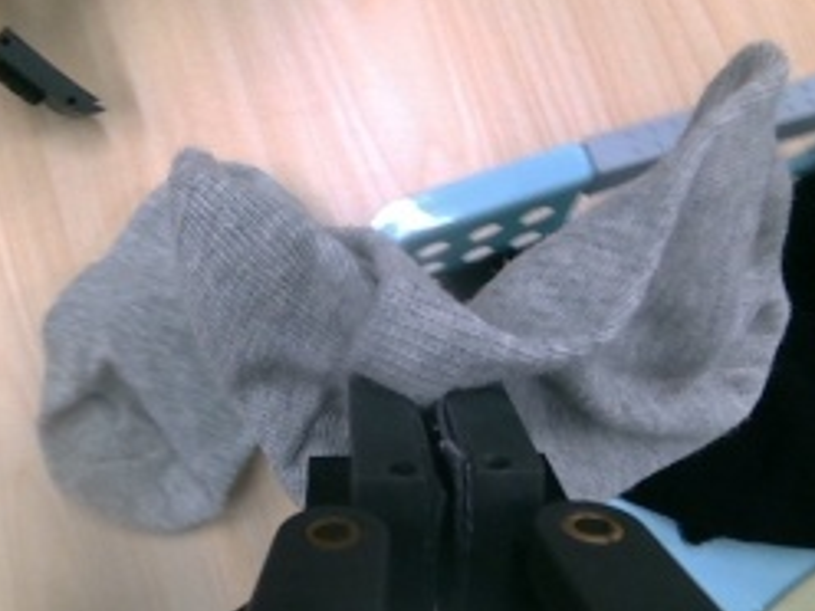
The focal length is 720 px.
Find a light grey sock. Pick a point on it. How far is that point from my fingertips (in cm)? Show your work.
Where the fingertips would meet: pixel (410, 415), depth ≈ 11.2 cm
Light grey sock: pixel (142, 435), depth ≈ 24.9 cm
Ahead = object depth - fingertip depth = 24.9 - 11.2 = 13.7 cm
Right of the fingertips ≈ -8.2 cm
Down from the fingertips ≈ 1.5 cm
Straight-line distance = √(ahead² + right² + down²) = √(13.7² + (-8.2)² + 1.5²) = 16.0 cm
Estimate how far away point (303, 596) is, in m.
0.061
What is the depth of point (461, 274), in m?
0.220
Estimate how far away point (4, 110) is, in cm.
27.6
